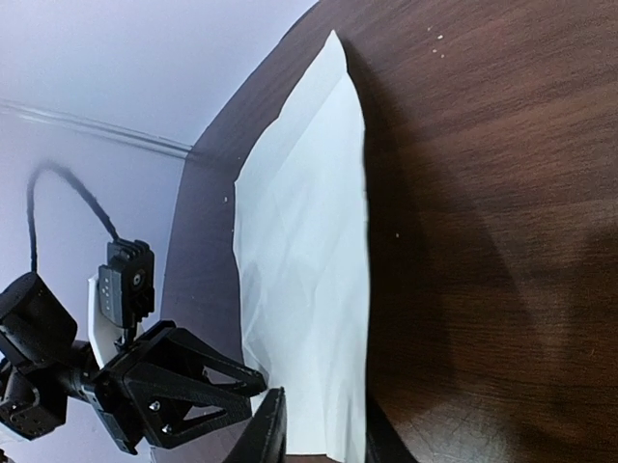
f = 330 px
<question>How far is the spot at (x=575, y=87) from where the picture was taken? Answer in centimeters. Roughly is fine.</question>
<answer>8 centimeters</answer>
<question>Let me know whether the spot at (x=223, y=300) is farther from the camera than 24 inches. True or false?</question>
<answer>False</answer>
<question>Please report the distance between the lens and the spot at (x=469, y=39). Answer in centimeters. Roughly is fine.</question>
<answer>12 centimeters</answer>
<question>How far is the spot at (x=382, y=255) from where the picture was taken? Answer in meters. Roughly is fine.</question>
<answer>0.14 meters</answer>
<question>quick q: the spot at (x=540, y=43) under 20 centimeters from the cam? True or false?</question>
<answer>True</answer>
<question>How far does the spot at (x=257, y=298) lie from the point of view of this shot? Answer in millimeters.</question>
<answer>235 millimeters</answer>
